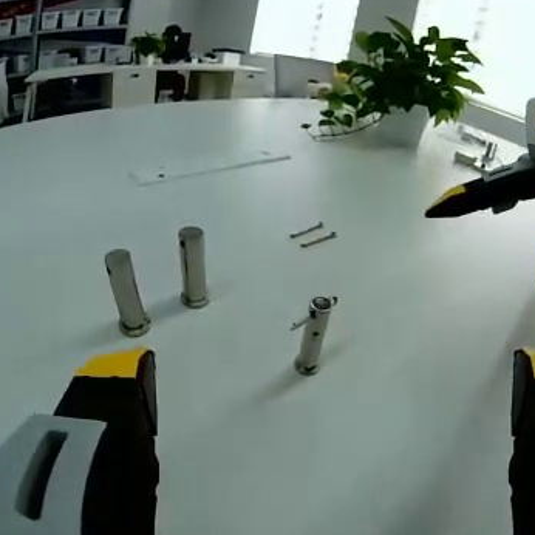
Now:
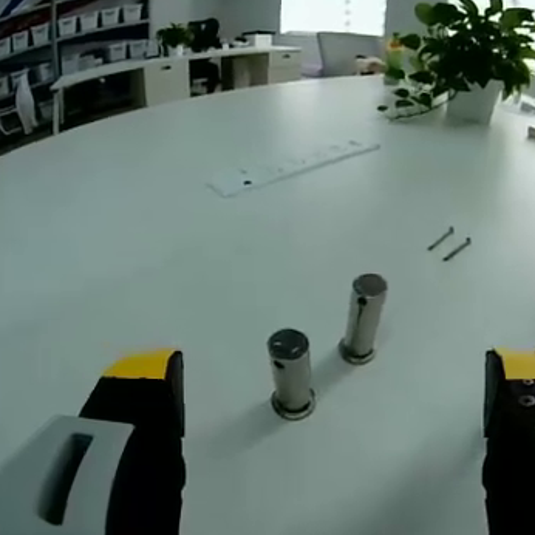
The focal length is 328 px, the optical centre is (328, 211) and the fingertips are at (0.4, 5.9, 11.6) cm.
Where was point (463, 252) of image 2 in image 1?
[325, 243]
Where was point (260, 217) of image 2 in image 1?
[166, 204]
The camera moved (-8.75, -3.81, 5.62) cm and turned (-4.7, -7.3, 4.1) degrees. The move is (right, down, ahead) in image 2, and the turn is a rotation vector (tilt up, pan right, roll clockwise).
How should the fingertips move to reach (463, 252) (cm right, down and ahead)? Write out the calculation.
Same point in image 1: (325, 243)
Lens distortion: too large to triangulate
Depth by eye ≈ 31.1 cm
Right of the camera ≈ 13.7 cm
Down from the camera ≈ 4.2 cm
From the fingertips = (right, down, depth) − fingertips = (13.7, 4.2, 31.1) − (0.4, 5.9, 11.6) = (13.3, -1.7, 19.5) cm
Between the fingers? no
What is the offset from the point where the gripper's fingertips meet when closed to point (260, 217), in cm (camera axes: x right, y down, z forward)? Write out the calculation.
Same point in image 1: (166, 204)
Lens distortion: too large to triangulate
Depth by eye ≈ 34.5 cm
Right of the camera = (x − centre x) × depth ÷ focal length = (260 − 328) × 34.5 ÷ 328 = -7.2 cm
Down from the camera = (y − centre y) × depth ÷ focal length = (217 − 211) × 34.5 ÷ 328 = 0.6 cm
From the fingertips = (right, down, depth) − fingertips = (-7.2, 0.6, 34.5) − (0.4, 5.9, 11.6) = (-7.6, -5.3, 22.9) cm
Between the fingers? no
